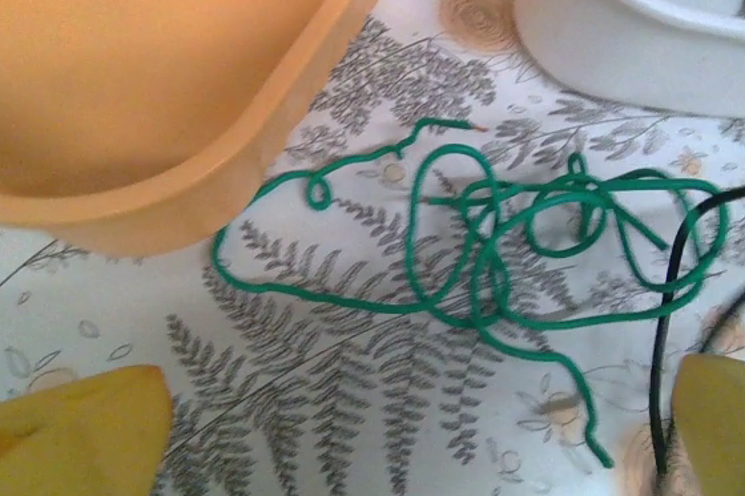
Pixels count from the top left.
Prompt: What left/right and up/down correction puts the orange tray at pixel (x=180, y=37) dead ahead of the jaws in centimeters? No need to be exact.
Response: 9 to the left; 4 up

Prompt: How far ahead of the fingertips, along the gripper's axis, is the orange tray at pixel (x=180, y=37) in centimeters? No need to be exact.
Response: 14

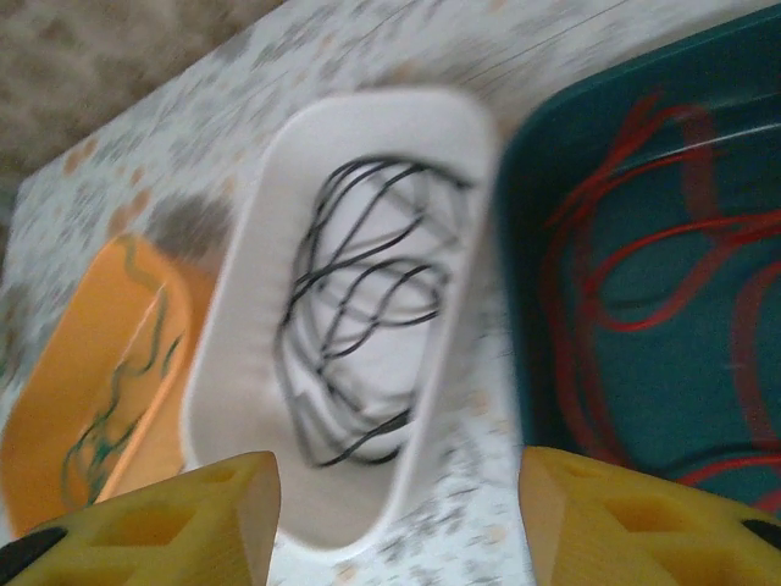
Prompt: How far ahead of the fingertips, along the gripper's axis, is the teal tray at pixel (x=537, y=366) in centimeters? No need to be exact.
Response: 10

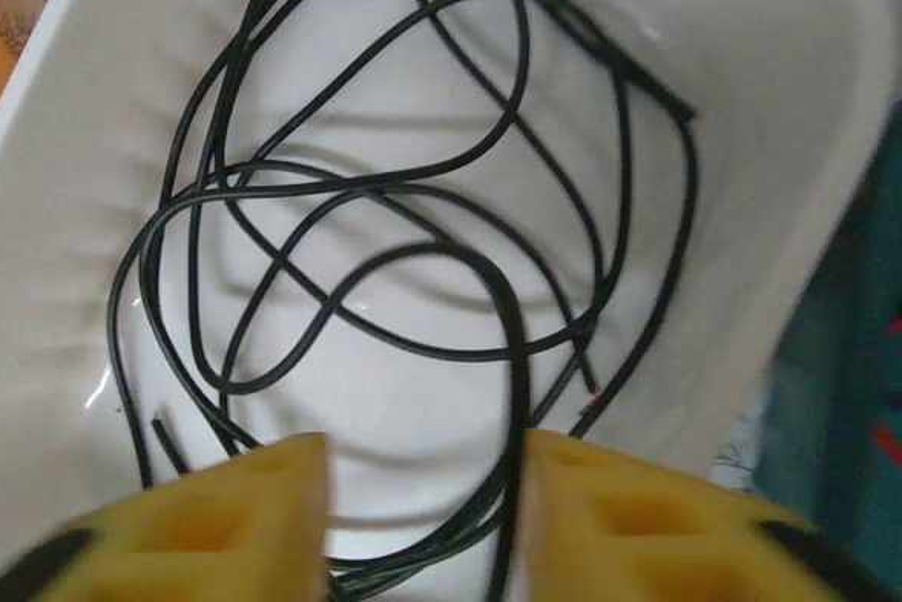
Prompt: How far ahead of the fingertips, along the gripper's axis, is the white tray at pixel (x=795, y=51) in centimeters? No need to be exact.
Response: 5

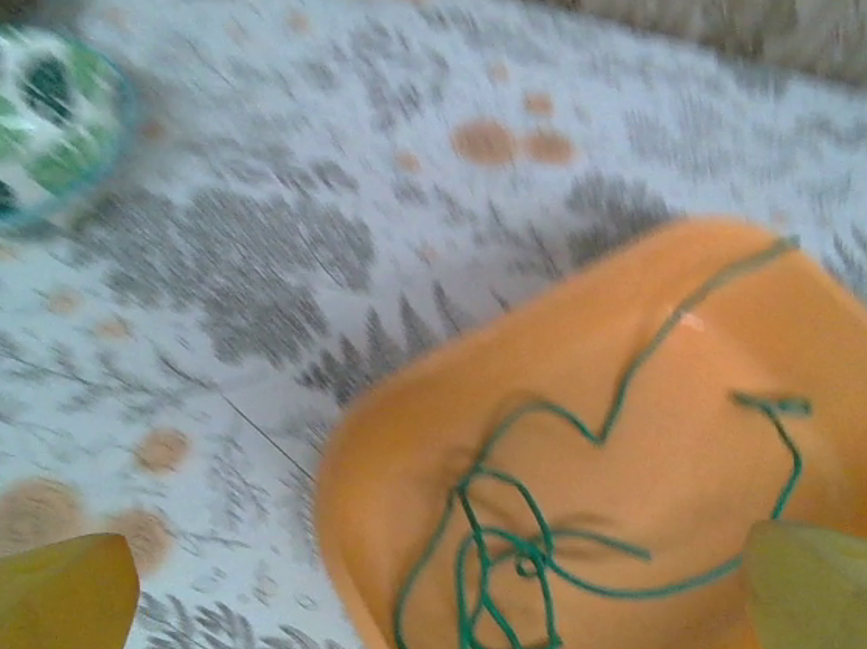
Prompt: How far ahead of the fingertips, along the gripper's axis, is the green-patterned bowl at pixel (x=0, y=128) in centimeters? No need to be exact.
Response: 25

